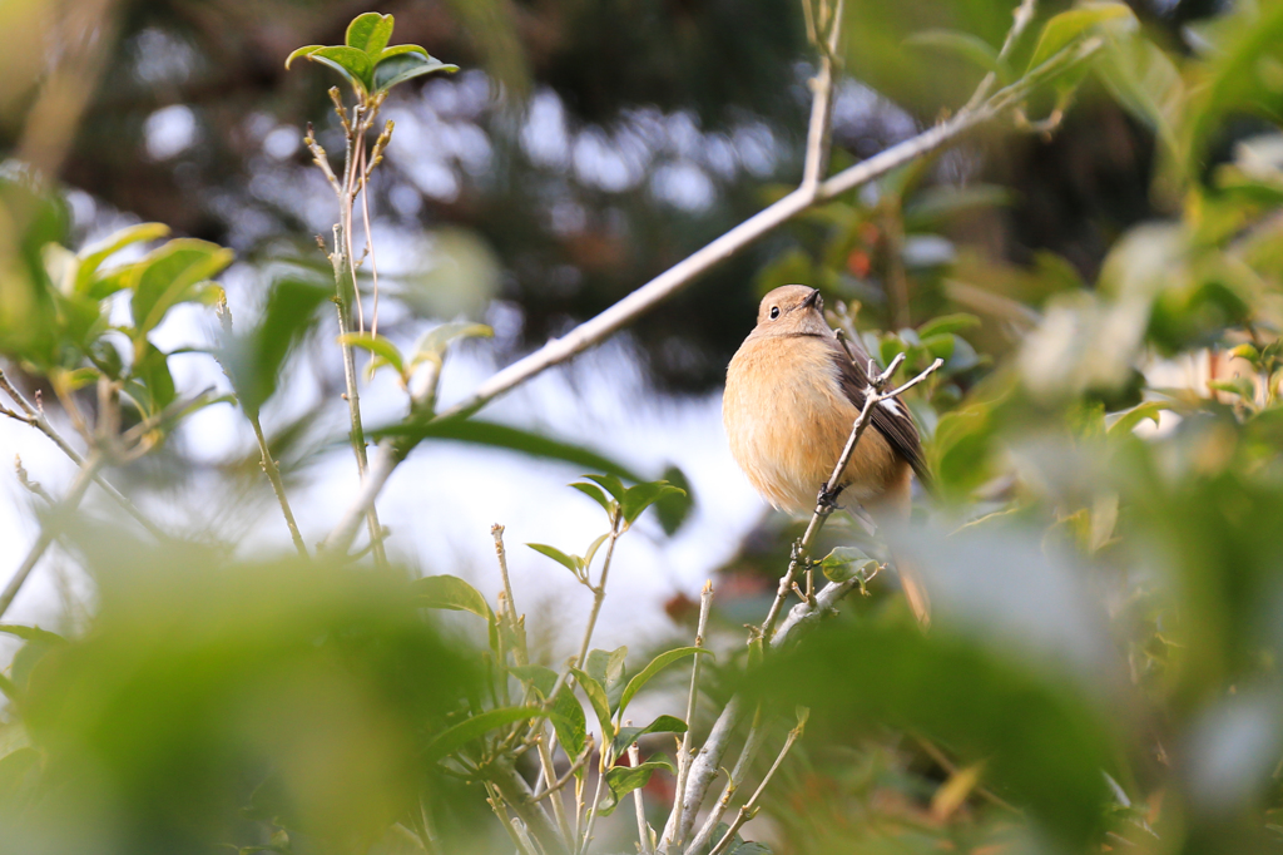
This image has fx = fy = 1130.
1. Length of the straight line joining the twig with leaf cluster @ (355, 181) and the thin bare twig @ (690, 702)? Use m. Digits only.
0.241
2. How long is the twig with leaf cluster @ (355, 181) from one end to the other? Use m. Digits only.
0.206
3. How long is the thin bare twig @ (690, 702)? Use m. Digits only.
0.087
